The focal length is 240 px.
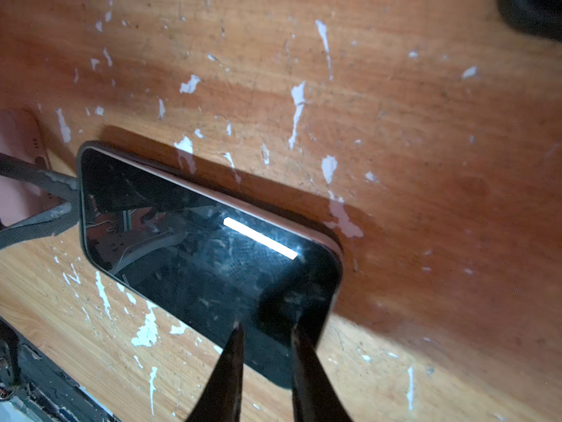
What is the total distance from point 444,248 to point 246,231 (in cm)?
7.4

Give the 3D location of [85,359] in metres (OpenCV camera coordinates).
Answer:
(-0.175, 0.124, 0.205)

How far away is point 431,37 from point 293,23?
4.6 cm

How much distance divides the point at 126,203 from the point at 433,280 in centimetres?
14.4

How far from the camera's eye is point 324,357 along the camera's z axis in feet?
0.385

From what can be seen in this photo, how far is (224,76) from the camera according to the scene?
0.324 feet

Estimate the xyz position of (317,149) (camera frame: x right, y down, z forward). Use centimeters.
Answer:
(1.4, -2.3, 9.4)

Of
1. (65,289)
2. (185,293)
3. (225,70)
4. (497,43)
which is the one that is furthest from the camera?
(65,289)

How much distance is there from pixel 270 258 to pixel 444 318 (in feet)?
0.227

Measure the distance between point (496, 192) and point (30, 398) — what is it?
45.9 cm

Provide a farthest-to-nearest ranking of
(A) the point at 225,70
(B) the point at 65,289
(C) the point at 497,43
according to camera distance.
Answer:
(B) the point at 65,289 > (A) the point at 225,70 > (C) the point at 497,43

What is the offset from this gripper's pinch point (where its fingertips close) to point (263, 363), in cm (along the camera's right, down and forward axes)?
(-0.2, 2.0, 1.9)

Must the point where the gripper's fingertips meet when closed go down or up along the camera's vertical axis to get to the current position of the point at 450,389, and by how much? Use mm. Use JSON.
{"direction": "down", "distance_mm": 19}

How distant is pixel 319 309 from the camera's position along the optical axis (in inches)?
3.83

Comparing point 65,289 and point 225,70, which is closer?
point 225,70

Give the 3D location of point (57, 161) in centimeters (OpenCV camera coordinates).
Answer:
(-15.1, -3.1, 15.1)

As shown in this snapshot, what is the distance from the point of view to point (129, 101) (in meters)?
0.118

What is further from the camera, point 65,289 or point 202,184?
point 65,289

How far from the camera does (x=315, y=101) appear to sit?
9.0 centimetres

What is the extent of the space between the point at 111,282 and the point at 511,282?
0.704ft

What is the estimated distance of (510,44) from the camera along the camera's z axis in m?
0.070

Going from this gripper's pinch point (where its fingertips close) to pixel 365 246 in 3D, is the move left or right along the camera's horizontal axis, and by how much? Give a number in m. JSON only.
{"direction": "right", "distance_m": 0.040}

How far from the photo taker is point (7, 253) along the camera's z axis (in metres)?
0.210

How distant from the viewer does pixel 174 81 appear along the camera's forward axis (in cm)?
10.7

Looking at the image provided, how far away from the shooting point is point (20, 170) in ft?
0.437

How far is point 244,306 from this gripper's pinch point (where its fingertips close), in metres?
0.019

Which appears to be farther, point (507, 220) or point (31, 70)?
point (31, 70)
